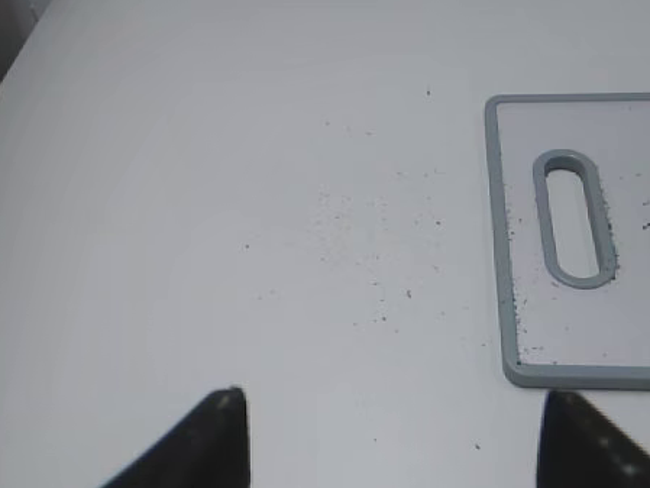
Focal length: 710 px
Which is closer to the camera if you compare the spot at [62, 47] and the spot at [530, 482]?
The spot at [530, 482]
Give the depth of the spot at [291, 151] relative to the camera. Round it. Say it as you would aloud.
Forty-nine centimetres
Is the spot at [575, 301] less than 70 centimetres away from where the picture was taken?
Yes
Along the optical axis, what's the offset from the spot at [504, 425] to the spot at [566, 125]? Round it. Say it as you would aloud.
Twelve centimetres
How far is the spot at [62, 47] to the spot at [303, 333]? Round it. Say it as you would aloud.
Thirty-five centimetres
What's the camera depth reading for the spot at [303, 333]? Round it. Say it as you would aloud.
Forty centimetres
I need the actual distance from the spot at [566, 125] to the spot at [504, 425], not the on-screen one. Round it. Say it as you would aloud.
Twenty-two centimetres
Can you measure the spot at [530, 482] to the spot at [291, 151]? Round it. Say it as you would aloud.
Twenty-seven centimetres
